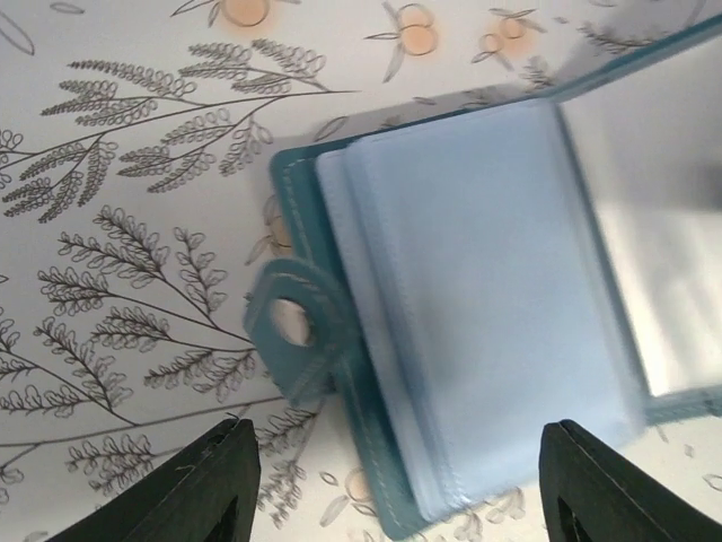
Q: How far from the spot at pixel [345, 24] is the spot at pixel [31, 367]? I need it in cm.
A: 11.8 cm
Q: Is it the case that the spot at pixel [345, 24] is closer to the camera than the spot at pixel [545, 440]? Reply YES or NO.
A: NO
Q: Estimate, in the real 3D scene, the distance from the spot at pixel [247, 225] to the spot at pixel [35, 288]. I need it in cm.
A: 5.1 cm
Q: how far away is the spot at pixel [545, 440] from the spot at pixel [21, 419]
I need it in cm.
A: 11.8 cm
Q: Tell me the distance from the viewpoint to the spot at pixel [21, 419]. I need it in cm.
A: 11.8 cm
